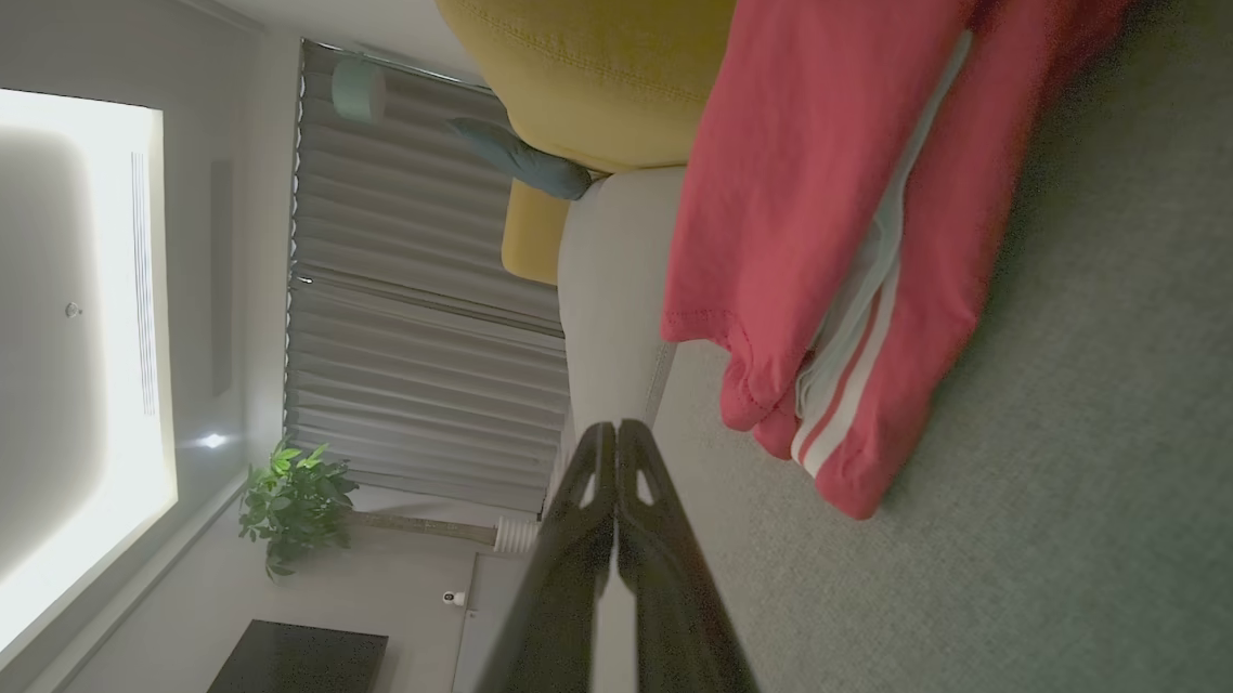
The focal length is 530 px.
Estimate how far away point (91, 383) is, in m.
2.52
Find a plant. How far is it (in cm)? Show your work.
Location: (295, 502)
Edge pixels: (242, 527), (345, 479)
Size in pixels = sqrt((345 - 242)**2 + (527 - 479)**2) = 114 px
Actual size ~ 67.1 cm
Distance from the camera = focal length * actual size / size in pixels = 530 * 67.1 / 114 = 312.0 cm
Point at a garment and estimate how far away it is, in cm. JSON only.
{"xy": [844, 29], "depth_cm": 14.0}
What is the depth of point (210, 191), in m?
3.02
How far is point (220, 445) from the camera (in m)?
3.73
